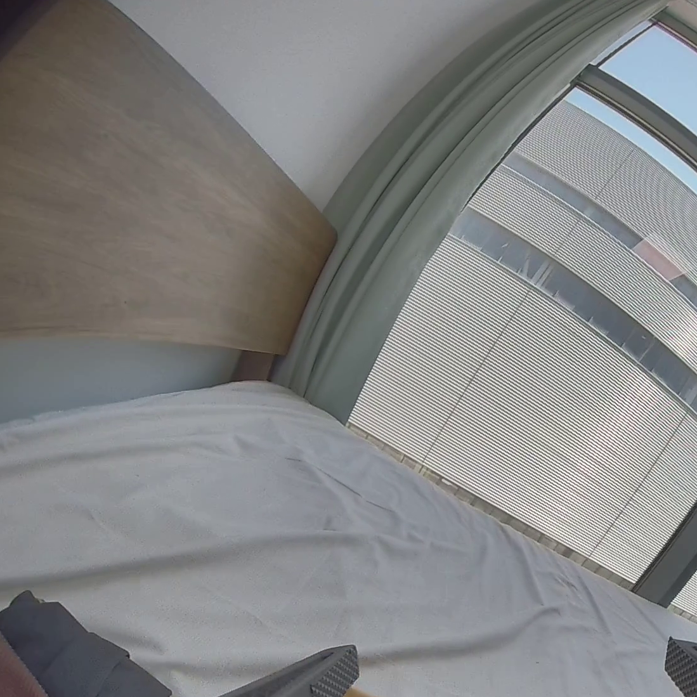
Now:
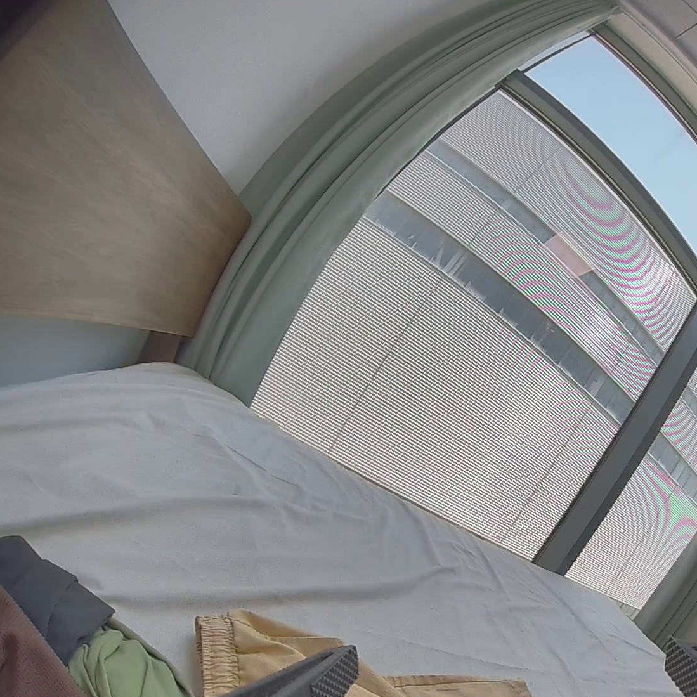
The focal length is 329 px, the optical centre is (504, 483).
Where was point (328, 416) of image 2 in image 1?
[424, 434]
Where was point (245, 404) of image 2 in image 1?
[341, 422]
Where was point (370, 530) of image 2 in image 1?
[470, 563]
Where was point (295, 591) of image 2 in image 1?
[388, 649]
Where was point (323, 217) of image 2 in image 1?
[410, 228]
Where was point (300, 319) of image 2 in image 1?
[393, 335]
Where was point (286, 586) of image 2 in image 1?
[377, 643]
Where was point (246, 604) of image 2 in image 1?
hidden
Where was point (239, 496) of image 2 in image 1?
[329, 529]
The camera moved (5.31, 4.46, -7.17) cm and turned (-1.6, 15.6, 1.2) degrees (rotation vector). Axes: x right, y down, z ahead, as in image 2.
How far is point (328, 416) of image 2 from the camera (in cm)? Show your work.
Same point in image 1: (424, 434)
Lens distortion: too large to triangulate
Depth by eye ≈ 101.4 cm
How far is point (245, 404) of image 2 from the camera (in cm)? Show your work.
Same point in image 1: (341, 422)
Lens distortion: too large to triangulate
Depth by eye ≈ 81.9 cm
